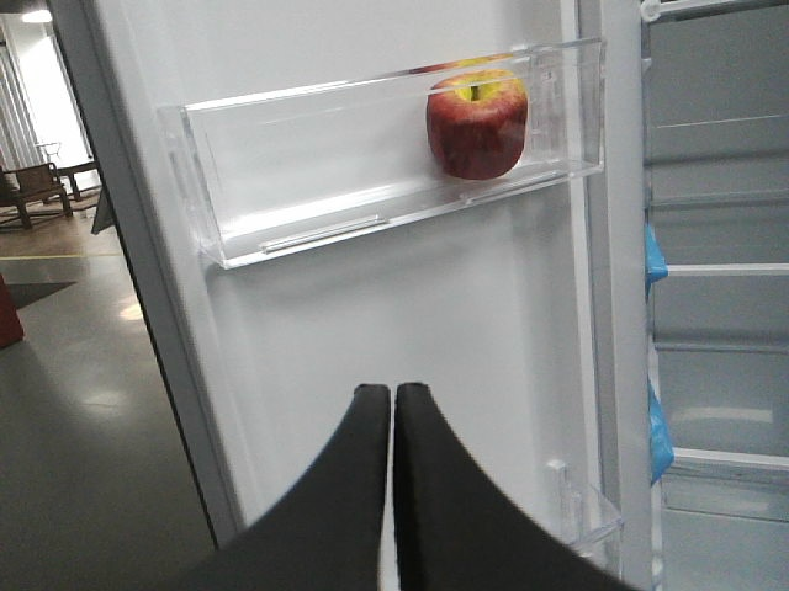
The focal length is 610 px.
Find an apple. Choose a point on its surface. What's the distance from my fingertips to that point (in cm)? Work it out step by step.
Where the fingertips would meet: pixel (393, 427), depth ≈ 12.0 cm
Apple: pixel (475, 120), depth ≈ 38.2 cm
Ahead = object depth - fingertip depth = 38.2 - 12.0 = 26.2 cm
Right of the fingertips ≈ 5.1 cm
Down from the fingertips ≈ -12.7 cm
Straight-line distance = √(ahead² + right² + down²) = √(26.2² + 5.1² + (-12.7)²) = 29.6 cm
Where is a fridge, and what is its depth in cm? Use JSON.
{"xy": [311, 261], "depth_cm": 42.1}
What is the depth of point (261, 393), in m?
0.416
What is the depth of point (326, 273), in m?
0.429
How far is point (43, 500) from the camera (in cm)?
207.2
